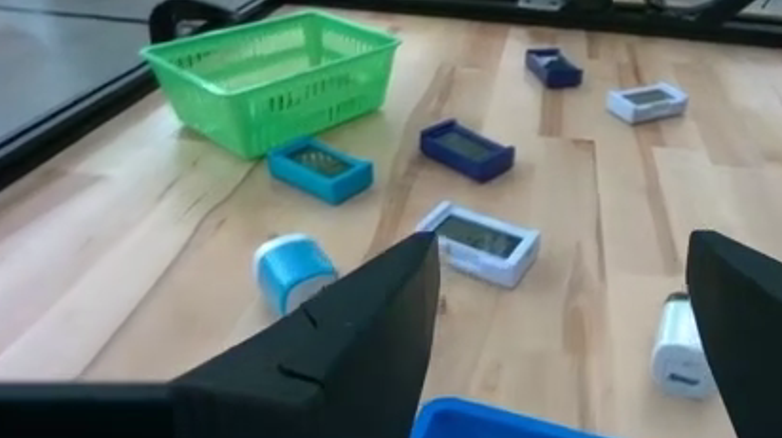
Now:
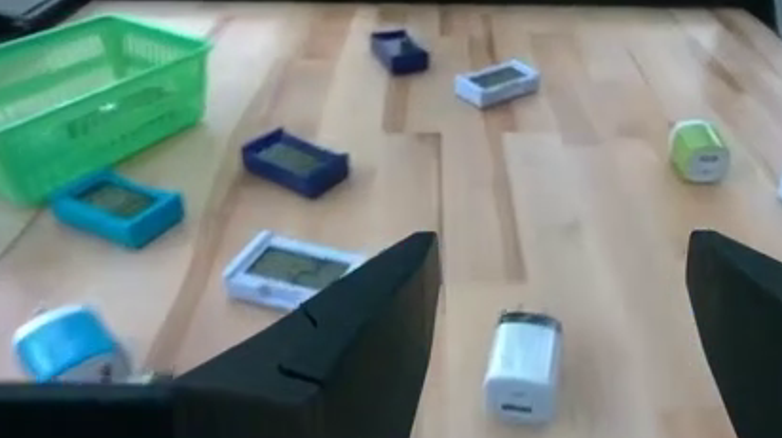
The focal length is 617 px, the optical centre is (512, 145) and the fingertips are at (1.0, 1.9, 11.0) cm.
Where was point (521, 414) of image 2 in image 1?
[685, 384]
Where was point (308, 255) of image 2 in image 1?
[484, 226]
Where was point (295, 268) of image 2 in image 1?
[473, 235]
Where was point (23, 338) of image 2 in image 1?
[264, 254]
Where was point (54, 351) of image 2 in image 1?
[289, 266]
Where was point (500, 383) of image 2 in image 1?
[671, 352]
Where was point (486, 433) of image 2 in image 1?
[653, 401]
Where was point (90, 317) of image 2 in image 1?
[313, 246]
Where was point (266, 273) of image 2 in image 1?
[449, 236]
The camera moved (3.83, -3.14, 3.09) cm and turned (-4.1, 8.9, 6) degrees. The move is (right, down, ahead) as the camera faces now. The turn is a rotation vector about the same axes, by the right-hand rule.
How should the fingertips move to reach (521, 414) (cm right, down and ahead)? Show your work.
Same point in image 1: (685, 384)
Lens distortion: small
Corrected for the turn = (685, 384) rotated by (4.1, -8.9, -6) degrees = (603, 314)
Parallax in y = 314 - 414 = -100 px
Pixels from centre = 314 - 145 = 169 px
Depth = (focal length * move down - pixels from centre * move ahead) / parallax = (617 * (-3.14) - 169 * 3.09) / (-100) = (-1937.38 - 522.21) / (-100) = -2459.59 / (-100) = 24.6 cm
Right of the camera = (x - centre x) * depth / focal length = (521 - 512) * 24.6 / 617 = 0.4 cm
Down from the camera = (y - centre y) * depth / focal length = (414 - 145) * 24.6 / 617 = 10.7 cm
Offset = (right, down, depth) - fingertips = (0.4, 10.7, 24.6) - (1.0, 1.9, 11.0) = (-0.6, 8.8, 13.6) cm
Between the fingers? no
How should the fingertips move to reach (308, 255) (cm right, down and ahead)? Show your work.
Same point in image 1: (484, 226)
Lens distortion: small
Corrected for the turn = (484, 226) rotated by (4.1, -8.9, -6) degrees = (394, 190)
Parallax in x = 394 - 308 = 86 px
Pixels from centre = 394 - 512 = -118 px
Depth = (focal length * move right - pixels from centre * move ahead) / parallax = (617 * 3.83 - (-118) * 3.09) / 86 = (2363.11 - (-364.62)) / 86 = 2727.73 / 86 = 31.7 cm
Right of the camera = (x - centre x) * depth / focal length = (308 - 512) * 31.7 / 617 = -10.5 cm
Down from the camera = (y - centre y) * depth / focal length = (255 - 145) * 31.7 / 617 = 5.7 cm
Offset = (right, down, depth) - fingertips = (-10.5, 5.7, 31.7) - (1.0, 1.9, 11.0) = (-11.5, 3.8, 20.7) cm
Between the fingers? no
